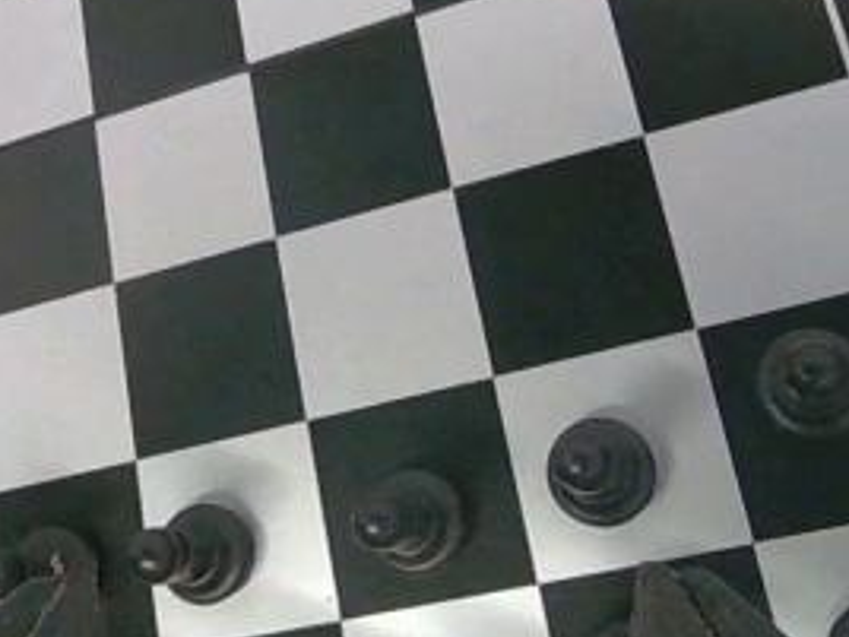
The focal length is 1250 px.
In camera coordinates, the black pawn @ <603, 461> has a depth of 17.7 cm.
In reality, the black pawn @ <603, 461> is 1.5 cm wide.
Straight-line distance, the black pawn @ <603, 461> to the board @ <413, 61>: 7.4 cm.
